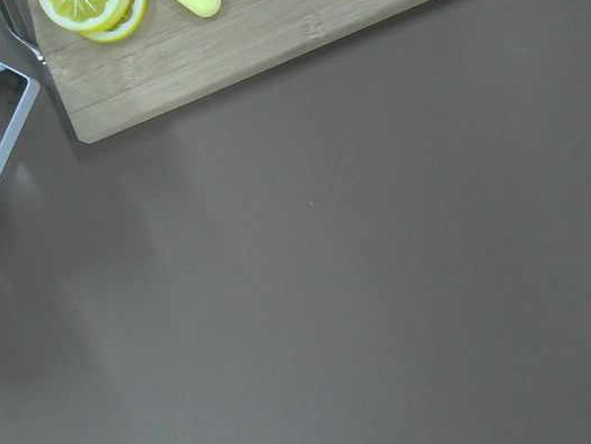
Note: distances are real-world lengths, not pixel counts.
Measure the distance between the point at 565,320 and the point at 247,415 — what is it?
0.249m

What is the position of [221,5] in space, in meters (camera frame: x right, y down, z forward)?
(-0.051, -0.151, 0.375)

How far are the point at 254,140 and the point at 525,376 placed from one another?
0.268 metres

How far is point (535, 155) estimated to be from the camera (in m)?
0.380

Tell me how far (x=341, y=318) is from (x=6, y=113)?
29.1 centimetres

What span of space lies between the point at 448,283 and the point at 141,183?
24.0 centimetres

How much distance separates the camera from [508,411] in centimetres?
38.4

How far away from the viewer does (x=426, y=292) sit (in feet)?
1.267

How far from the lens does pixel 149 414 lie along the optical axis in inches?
15.70

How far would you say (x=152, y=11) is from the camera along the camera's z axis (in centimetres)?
37.7

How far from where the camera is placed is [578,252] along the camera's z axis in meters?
0.380

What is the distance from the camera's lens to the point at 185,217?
15.57 inches

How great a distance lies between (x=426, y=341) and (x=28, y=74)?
14.03 inches

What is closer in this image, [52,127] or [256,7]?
[256,7]

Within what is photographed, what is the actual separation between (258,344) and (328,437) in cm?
8.9

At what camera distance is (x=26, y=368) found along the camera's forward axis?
1.325 feet

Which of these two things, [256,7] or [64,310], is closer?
[256,7]

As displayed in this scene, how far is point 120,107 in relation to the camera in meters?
0.381

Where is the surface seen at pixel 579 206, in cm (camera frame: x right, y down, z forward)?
(20.9, -1.2, 37.9)

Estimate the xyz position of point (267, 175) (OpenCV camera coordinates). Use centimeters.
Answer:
(-2.0, -3.4, 39.2)
